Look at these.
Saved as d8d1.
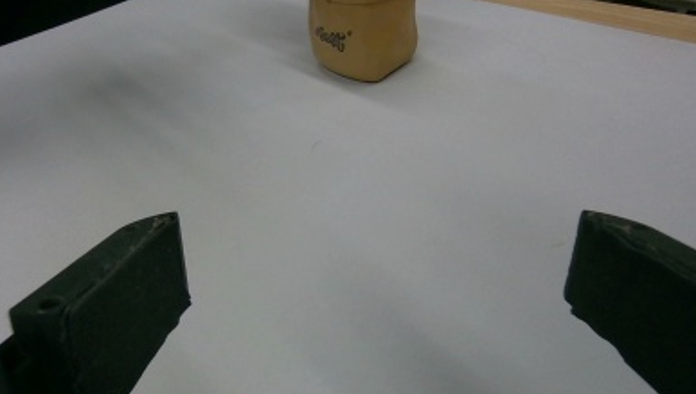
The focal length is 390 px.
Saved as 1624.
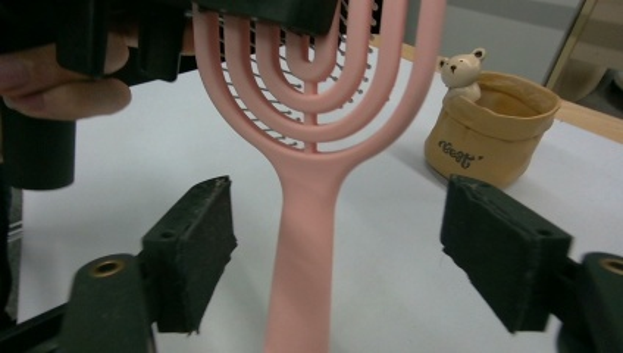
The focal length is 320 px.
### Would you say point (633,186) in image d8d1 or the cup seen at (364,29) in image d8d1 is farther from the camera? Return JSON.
{"answer": "cup seen at (364,29) in image d8d1"}

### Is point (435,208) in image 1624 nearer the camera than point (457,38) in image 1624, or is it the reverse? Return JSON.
{"answer": "point (435,208) in image 1624"}

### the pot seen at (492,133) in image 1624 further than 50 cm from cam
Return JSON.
{"answer": false}

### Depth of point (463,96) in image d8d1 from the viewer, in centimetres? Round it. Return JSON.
{"answer_cm": 27}

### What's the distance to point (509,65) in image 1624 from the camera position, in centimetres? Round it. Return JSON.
{"answer_cm": 131}

